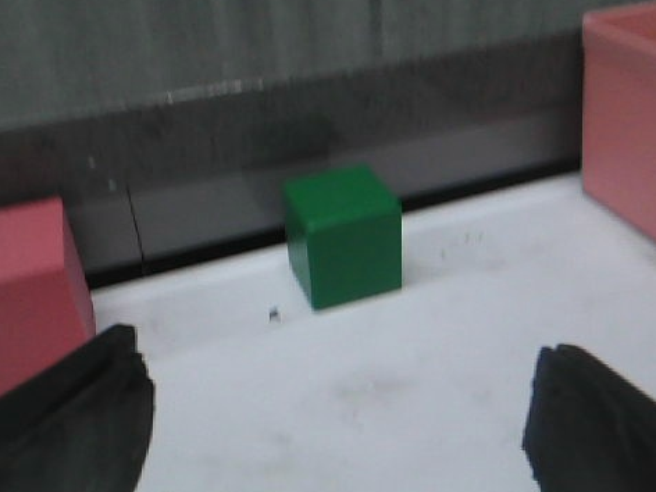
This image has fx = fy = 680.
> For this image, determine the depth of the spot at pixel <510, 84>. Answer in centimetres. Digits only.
39
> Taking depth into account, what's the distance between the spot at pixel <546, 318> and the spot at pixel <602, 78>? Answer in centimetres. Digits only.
14
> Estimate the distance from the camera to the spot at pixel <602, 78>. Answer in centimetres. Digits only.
37
